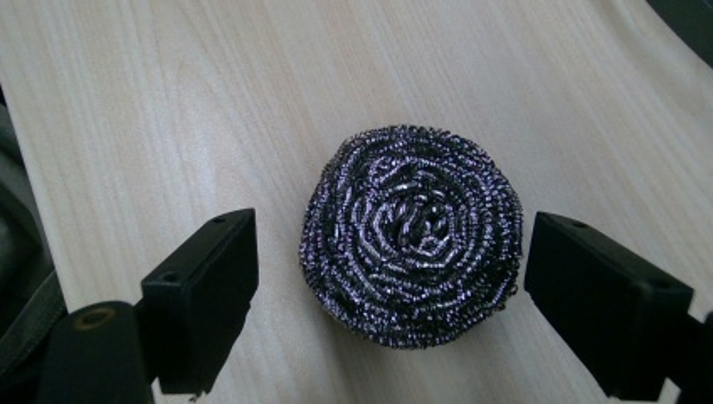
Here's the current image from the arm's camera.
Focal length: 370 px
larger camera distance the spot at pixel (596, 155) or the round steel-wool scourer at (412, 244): the spot at pixel (596, 155)
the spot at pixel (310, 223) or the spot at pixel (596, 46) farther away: the spot at pixel (596, 46)
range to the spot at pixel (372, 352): 124 mm
